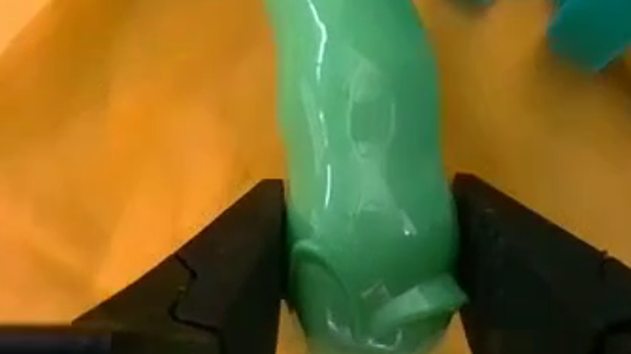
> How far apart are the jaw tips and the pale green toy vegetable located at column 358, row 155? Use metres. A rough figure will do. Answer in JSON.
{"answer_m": 0.02}
